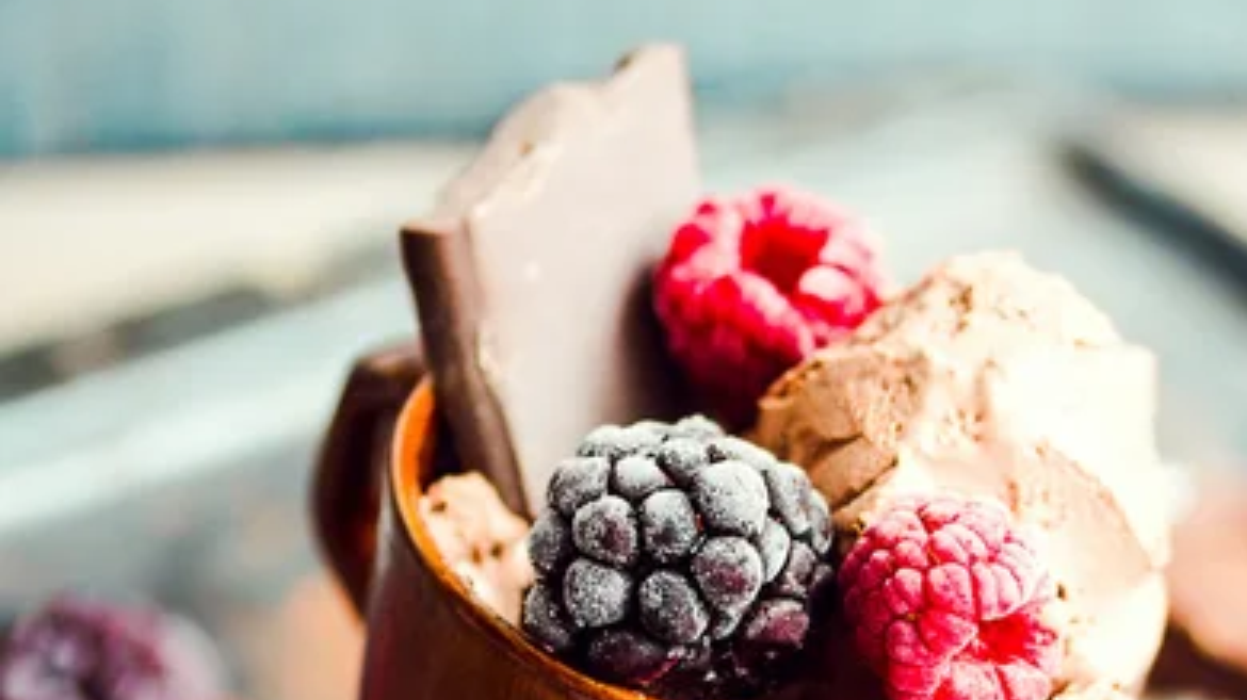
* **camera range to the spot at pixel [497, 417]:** 36.9cm
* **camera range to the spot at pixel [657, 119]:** 38.6cm
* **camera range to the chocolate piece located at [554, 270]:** 37.3cm
